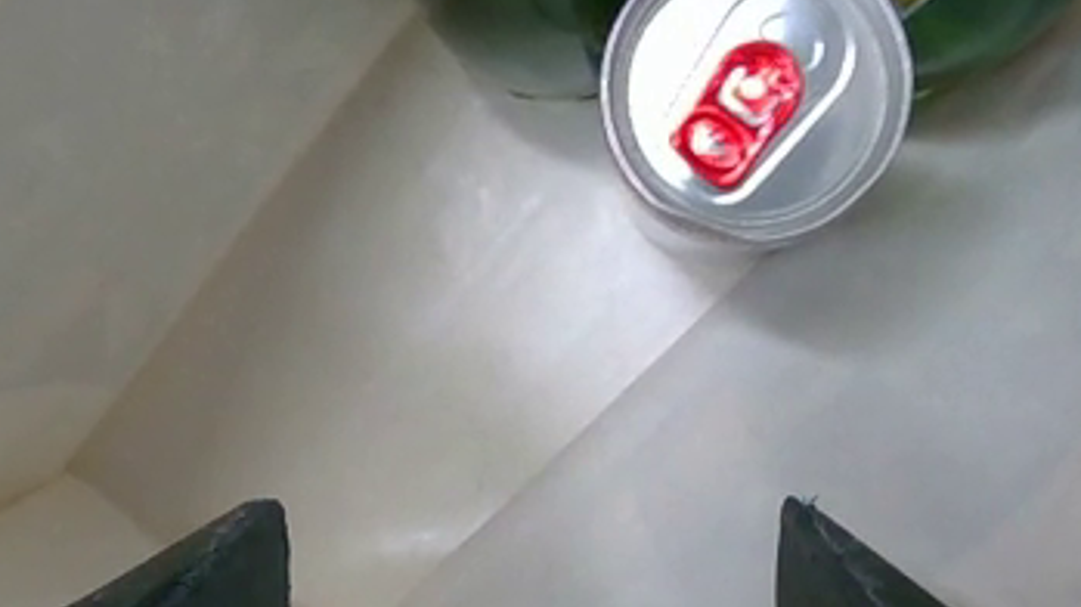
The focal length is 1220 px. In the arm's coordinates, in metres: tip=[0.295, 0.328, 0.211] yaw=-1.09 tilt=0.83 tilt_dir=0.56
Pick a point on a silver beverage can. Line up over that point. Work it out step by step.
Silver beverage can: pixel (754, 85)
Going straight down, the gripper lands at: (615, 420)
Error right in the image ≈ 0.030 m
Error up in the image ≈ 0.066 m
Image right, in the arm's axes = (cos(yaw), sin(yaw)) = (cos(-1.09), sin(-1.09)) = (0.462, -0.887)
Image up, in the arm's axes = (-sin(yaw), cos(yaw)) = (0.887, 0.462)
Move = error right · image right + error up · image up = 0.030 · (0.462, -0.887) + 0.066 · (0.887, 0.462) = (0.072, 0.004) m
New position = tip + move = (0.295, 0.328) + (0.072, 0.004) = (0.367, 0.332) m
Length of the move = √(0.072² + 0.004²) = 0.072 m
Lined up before moving (within 0.02 m)? 0.072 ≥ 0.02, so no
